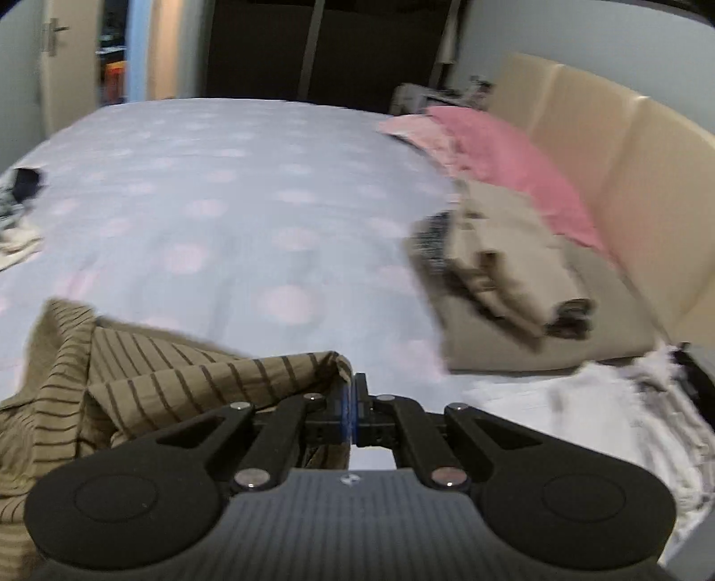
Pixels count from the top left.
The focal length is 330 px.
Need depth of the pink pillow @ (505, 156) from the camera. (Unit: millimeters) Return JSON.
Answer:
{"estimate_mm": 731}
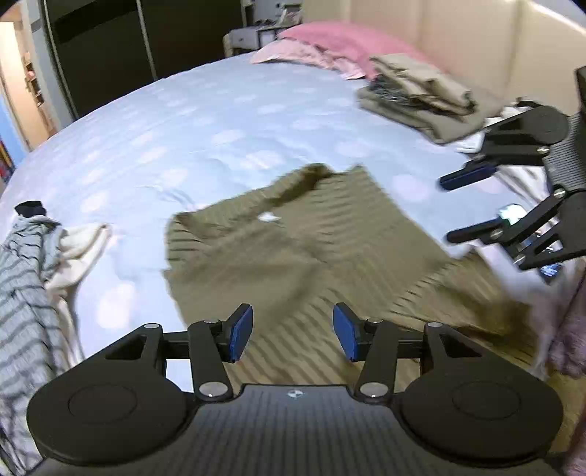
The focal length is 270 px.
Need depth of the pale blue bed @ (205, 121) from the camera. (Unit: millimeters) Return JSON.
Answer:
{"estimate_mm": 617}
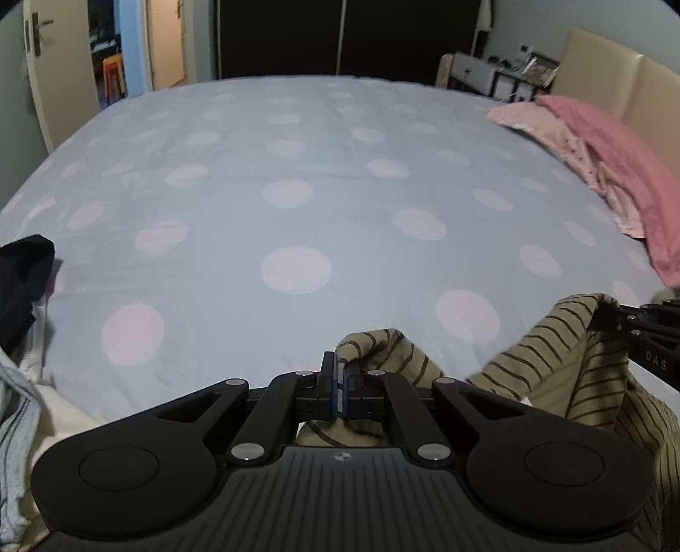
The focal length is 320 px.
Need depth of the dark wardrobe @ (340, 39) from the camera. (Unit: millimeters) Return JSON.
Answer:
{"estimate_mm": 1493}
